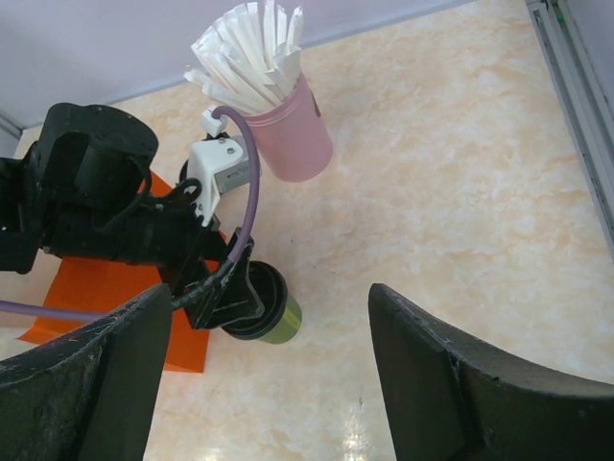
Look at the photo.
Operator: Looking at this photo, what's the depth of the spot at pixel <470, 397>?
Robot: 2.9 inches
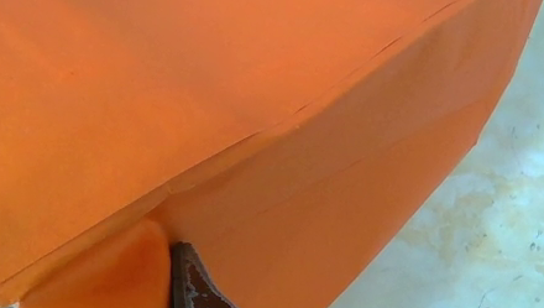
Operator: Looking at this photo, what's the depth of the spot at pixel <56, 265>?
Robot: 3.8 inches
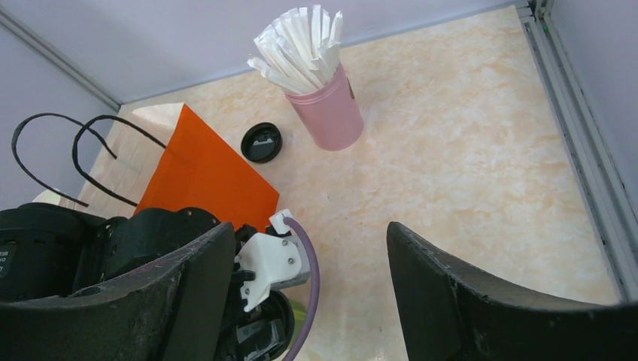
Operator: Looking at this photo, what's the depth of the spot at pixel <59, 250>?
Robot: 8.6 inches
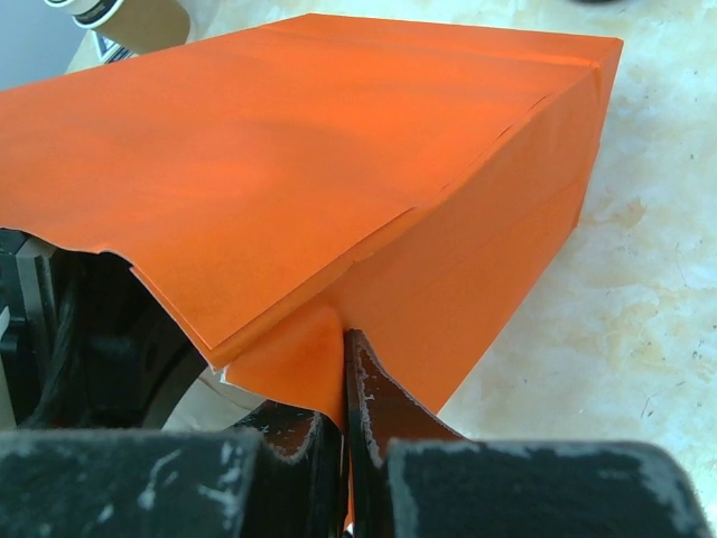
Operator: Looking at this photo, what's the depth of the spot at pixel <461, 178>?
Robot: 5.7 inches
